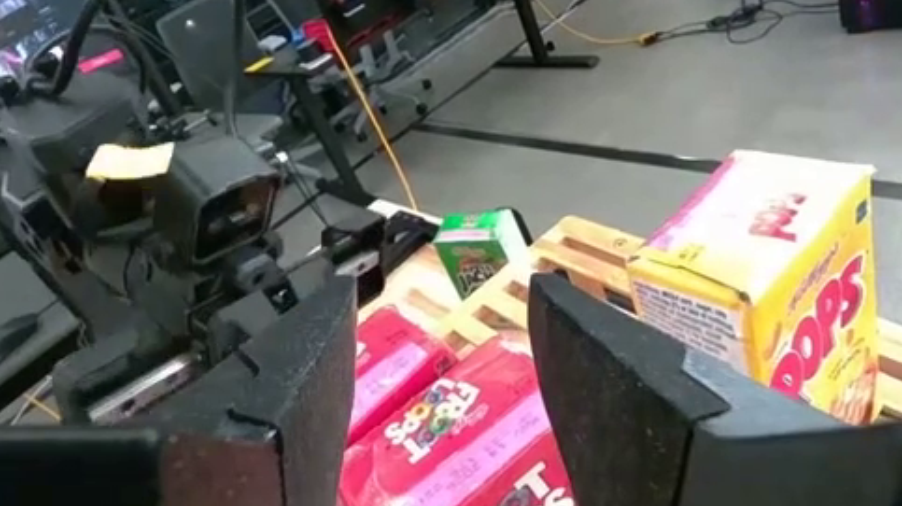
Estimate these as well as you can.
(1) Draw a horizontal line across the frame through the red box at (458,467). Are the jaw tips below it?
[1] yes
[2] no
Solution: 2
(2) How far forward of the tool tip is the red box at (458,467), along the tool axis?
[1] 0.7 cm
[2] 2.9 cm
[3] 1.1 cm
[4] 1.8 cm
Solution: 2
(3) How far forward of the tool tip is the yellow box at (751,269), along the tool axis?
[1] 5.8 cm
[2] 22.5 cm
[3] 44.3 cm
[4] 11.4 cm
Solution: 1
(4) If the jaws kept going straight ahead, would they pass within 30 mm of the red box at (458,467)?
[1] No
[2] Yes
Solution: 1
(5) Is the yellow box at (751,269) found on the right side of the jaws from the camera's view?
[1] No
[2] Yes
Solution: 2
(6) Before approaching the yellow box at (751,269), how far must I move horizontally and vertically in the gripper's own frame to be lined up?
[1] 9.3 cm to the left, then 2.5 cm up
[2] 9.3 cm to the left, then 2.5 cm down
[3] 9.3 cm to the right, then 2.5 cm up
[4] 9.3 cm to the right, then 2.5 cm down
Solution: 4
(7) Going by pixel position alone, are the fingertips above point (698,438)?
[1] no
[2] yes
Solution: 2
